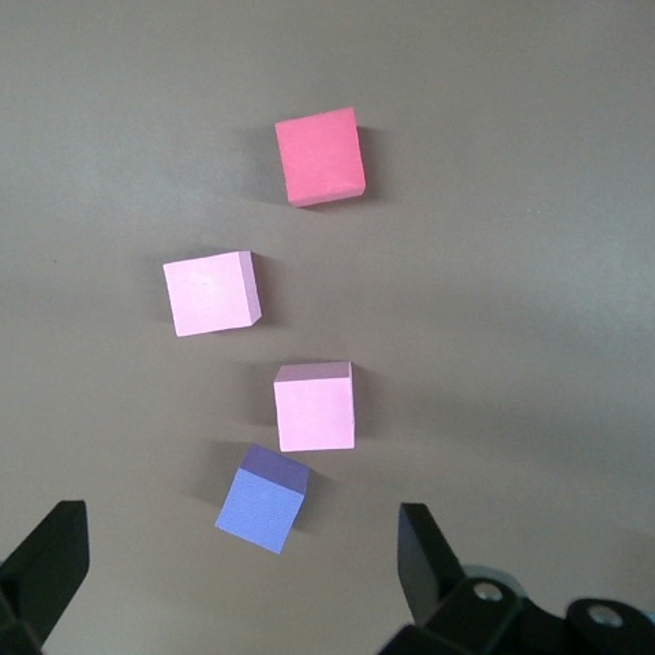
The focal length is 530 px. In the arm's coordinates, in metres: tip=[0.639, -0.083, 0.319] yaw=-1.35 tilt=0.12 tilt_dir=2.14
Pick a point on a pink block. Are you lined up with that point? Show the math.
Pink block: pixel (321, 157)
Spot straight below the gripper: (304, 355)
Error right in the image ≈ 0.018 m
Error up in the image ≈ 0.163 m
Image right, in the arm's axes = (cos(yaw), sin(yaw)) = (cos(-1.35), sin(-1.35)) = (0.219, -0.976)
Image up, in the arm's axes = (-sin(yaw), cos(yaw)) = (0.976, 0.219)
Move = error right * image right + error up * image up = 0.018 * (0.219, -0.976) + 0.163 * (0.976, 0.219) = (0.163, 0.018) m
Goal = tip + move = (0.639, -0.083) + (0.163, 0.018) = (0.802, -0.065) m
Length of the move = sqrt(0.163^2 + 0.018^2) = 0.164 m
Lined up (within 0.02 m)? 0.164 >= 0.02, so no
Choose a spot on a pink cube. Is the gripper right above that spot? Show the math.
Pink cube: pixel (313, 392)
Spot straight below the gripper: (304, 355)
Error right in the image ≈ 0.010 m
Error up in the image ≈ -0.019 m
Image right, in the arm's axes = (cos(yaw), sin(yaw)) = (cos(-1.35), sin(-1.35)) = (0.219, -0.976)
Image up, in the arm's axes = (-sin(yaw), cos(yaw)) = (0.976, 0.219)
Move = error right * image right + error up * image up = 0.010 * (0.219, -0.976) + (-0.019) * (0.976, 0.219) = (-0.016, -0.014) m
Goal = tip + move = (0.639, -0.083) + (-0.016, -0.014) = (0.623, -0.097) m
Length of the move = sqrt((-0.016)^2 + (-0.014)^2) = 0.021 m
Lined up (within 0.02 m)? 0.021 >= 0.02, so no
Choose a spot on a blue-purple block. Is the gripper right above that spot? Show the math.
Blue-purple block: pixel (269, 485)
Spot straight below the gripper: (304, 355)
Error right in the image ≈ -0.028 m
Error up in the image ≈ -0.100 m
Image right, in the arm's axes = (cos(yaw), sin(yaw)) = (cos(-1.35), sin(-1.35)) = (0.219, -0.976)
Image up, in the arm's axes = (-sin(yaw), cos(yaw)) = (0.976, 0.219)
Move = error right * image right + error up * image up = -0.028 * (0.219, -0.976) + (-0.100) * (0.976, 0.219) = (-0.104, 0.005) m
Goal = tip + move = (0.639, -0.083) + (-0.104, 0.005) = (0.535, -0.078) m
Length of the move = sqrt((-0.104)^2 + 0.005^2) = 0.104 m
Lined up (within 0.02 m)? 0.104 >= 0.02, so no
